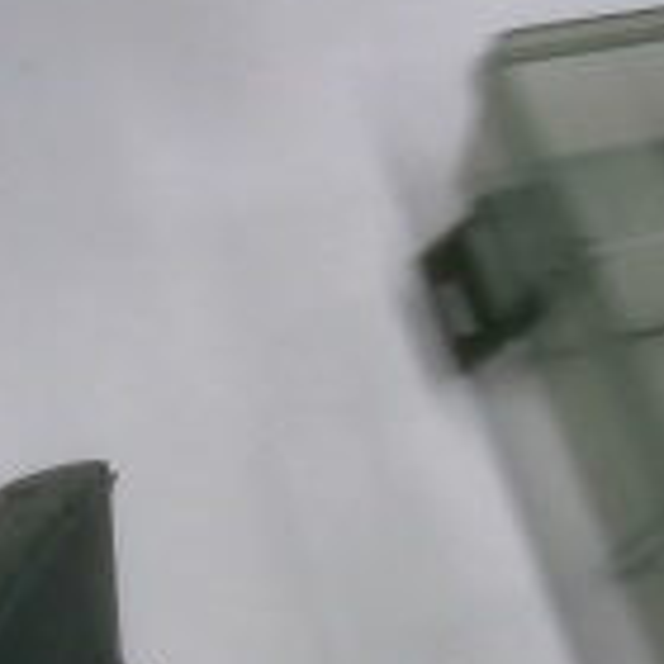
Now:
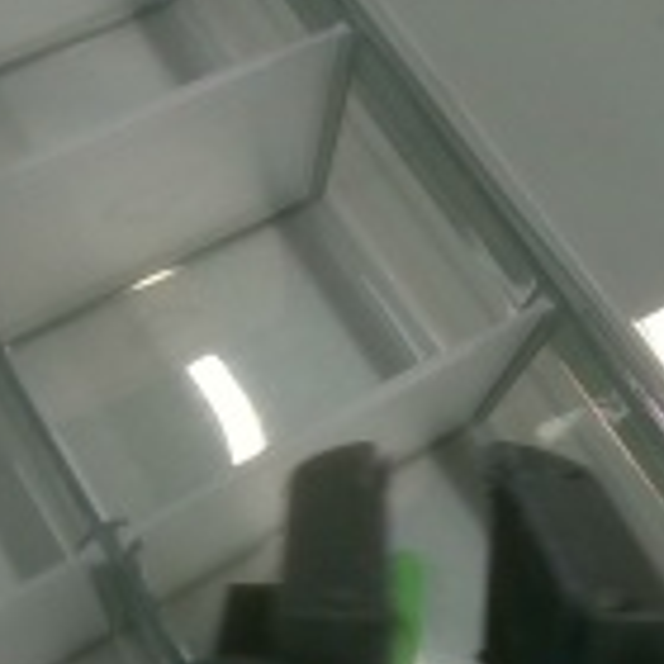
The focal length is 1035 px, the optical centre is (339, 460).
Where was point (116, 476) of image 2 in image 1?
out of view
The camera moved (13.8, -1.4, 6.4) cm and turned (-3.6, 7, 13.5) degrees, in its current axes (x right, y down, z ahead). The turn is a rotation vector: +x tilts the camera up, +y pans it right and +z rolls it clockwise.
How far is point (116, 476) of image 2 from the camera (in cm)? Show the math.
In image 1: out of view, so can't triangulate
Depth: about 15.8 cm
